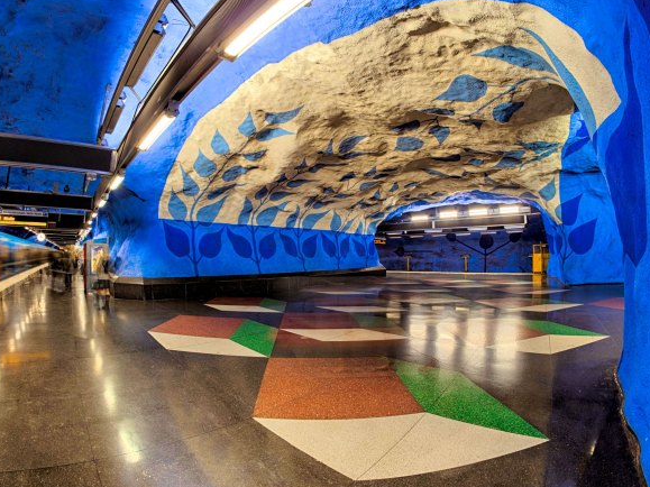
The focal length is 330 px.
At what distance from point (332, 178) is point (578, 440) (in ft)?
36.7

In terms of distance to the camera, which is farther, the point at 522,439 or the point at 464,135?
the point at 464,135

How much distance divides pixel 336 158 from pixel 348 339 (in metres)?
7.15

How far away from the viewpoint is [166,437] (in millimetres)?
2207

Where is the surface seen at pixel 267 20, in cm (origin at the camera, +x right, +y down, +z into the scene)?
(-50, -191, 281)

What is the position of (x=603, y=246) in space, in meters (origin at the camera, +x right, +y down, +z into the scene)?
(10.37, 0.10, 12.63)

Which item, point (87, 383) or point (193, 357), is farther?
point (193, 357)

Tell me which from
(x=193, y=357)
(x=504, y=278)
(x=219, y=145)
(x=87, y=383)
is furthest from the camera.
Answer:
(x=504, y=278)

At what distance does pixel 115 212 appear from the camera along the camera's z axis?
12.3 m

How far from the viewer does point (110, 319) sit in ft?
21.5

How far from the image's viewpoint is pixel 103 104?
6946 millimetres

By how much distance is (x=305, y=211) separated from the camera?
609 inches

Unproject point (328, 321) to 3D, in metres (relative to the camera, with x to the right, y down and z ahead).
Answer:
(0.05, 1.50, 6.32)

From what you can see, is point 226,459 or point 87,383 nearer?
point 226,459

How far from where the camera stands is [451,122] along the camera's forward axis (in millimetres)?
8623

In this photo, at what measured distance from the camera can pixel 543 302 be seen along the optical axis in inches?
330

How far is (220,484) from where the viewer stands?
174cm

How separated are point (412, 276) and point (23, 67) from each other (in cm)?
1943

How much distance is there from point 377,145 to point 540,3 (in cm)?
626

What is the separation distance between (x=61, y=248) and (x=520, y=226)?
73541 millimetres

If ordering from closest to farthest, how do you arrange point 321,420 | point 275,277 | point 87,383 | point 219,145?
1. point 321,420
2. point 87,383
3. point 219,145
4. point 275,277

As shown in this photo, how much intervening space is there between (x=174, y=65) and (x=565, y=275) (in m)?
15.0

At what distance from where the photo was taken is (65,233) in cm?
2831
